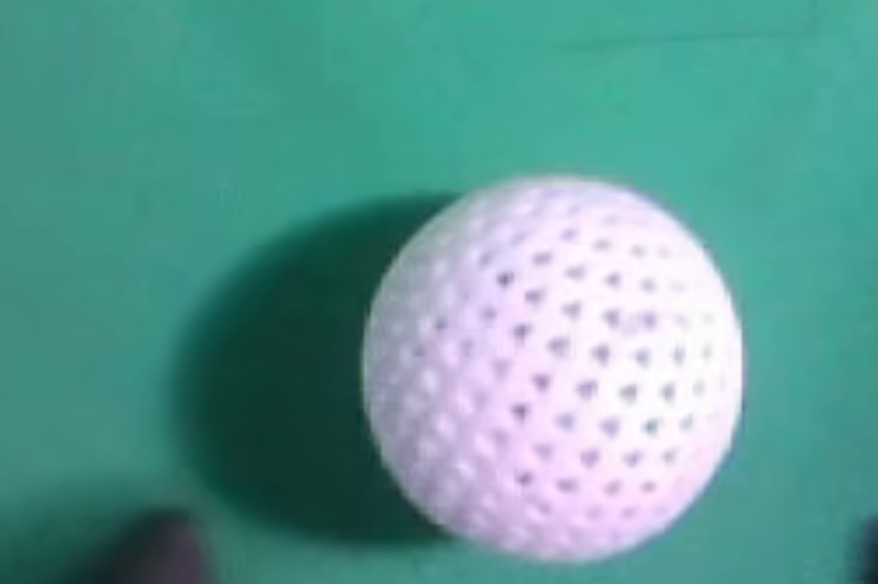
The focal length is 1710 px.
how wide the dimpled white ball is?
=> 1.5 in
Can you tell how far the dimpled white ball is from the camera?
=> 6.3 in
